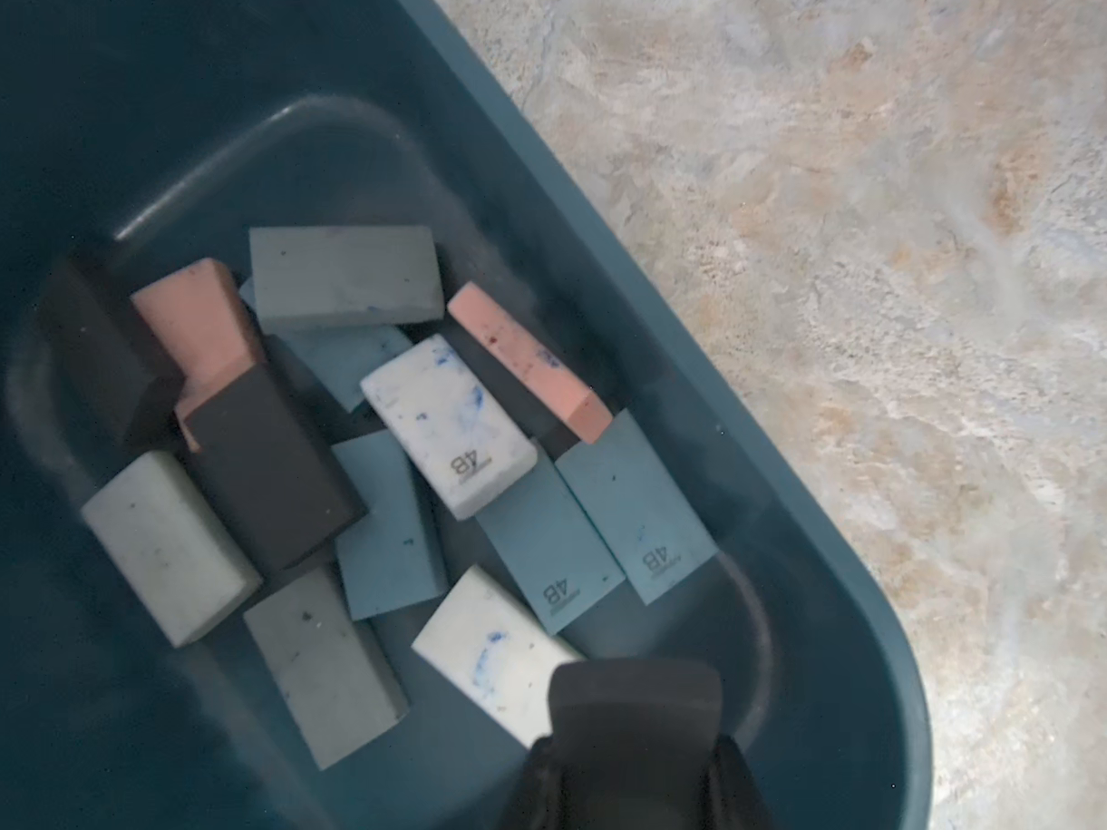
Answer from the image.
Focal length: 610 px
If the robot picked up the light blue eraser at pixel [633, 502], it would carry it to the dark eraser at pixel [119, 369] by moving it to the left in the frame.
In the frame, the light blue eraser at pixel [633, 502] relative to the dark teal plastic storage box at pixel [173, 63] is on the right.
The dark teal plastic storage box at pixel [173, 63] is the target; the vertical direction the light blue eraser at pixel [633, 502] needs to travel in the image is up.
The way the dark eraser at pixel [119, 369] must go, vertically in the frame, to land at the light blue eraser at pixel [633, 502] is down.
